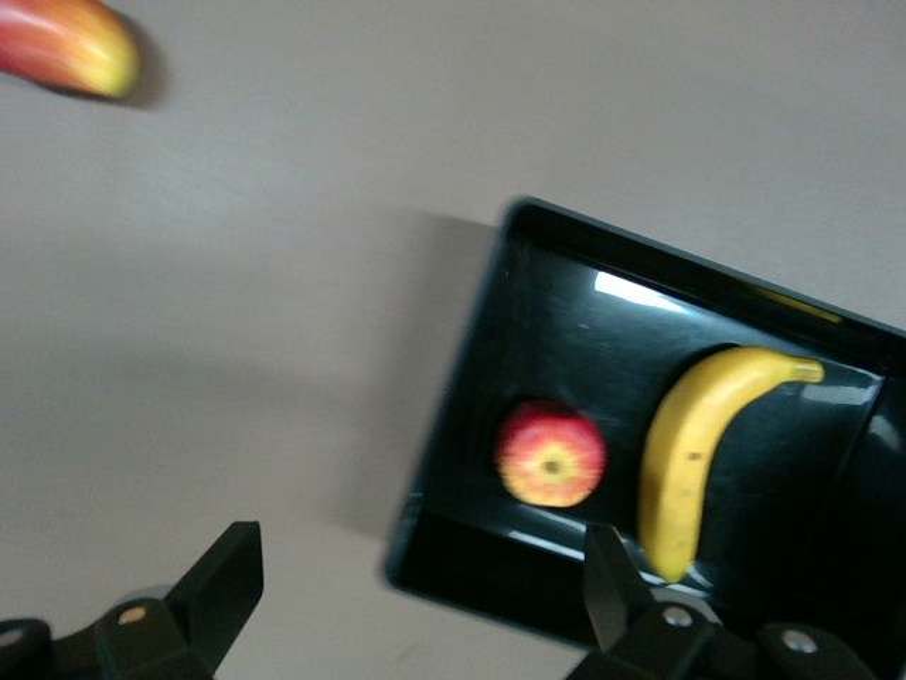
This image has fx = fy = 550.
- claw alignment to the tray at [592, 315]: 11 centimetres to the right, 6 centimetres up
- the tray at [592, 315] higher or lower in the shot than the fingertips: higher
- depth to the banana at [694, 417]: 37 centimetres
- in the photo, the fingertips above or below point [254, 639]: above
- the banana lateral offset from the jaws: 17 centimetres to the right
